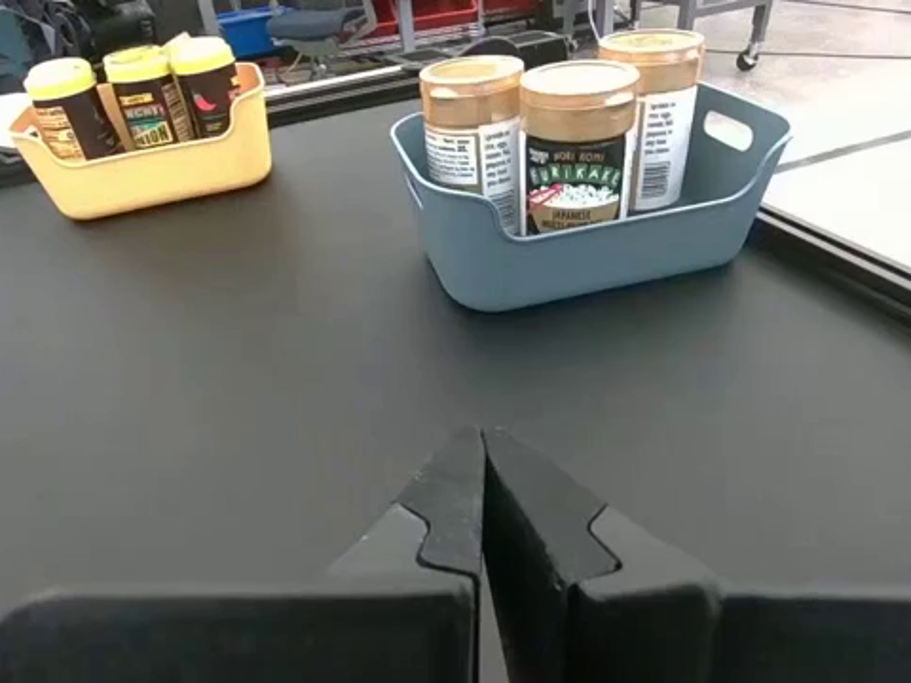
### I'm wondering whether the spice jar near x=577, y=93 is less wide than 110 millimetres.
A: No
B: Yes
B: Yes

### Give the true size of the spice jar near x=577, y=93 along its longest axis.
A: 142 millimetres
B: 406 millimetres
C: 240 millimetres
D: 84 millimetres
D: 84 millimetres

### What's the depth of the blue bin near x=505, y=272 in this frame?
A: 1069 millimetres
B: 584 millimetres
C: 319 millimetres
C: 319 millimetres

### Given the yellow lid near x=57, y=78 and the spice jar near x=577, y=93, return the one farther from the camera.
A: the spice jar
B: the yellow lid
B: the yellow lid

